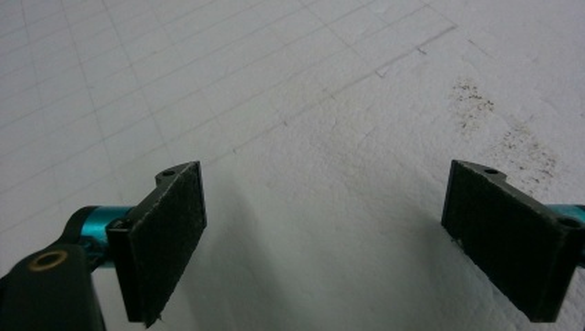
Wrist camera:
point x=327, y=119 distance to camera:
12.7 cm
depth to point x=231, y=182:
11.8 cm
farther object (point x=20, y=253 | point x=65, y=35):
point x=65, y=35
range to point x=112, y=173:
12.7 cm
true distance point x=356, y=144 to point x=20, y=253:
13.7 cm
point x=229, y=191 depth (from camera):
11.7 cm
distance from point x=229, y=191 to point x=231, y=182:
0.4 cm
direct distance point x=112, y=173–point x=327, y=119:
9.4 cm
